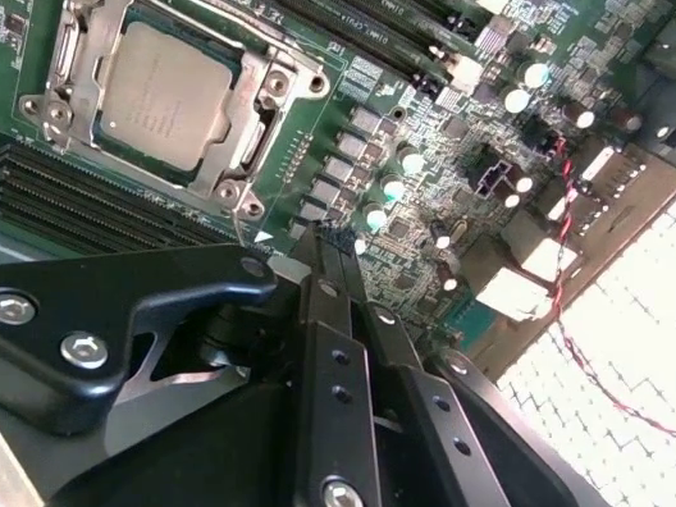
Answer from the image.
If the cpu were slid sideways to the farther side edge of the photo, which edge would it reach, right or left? right
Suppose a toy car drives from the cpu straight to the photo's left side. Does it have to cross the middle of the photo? no
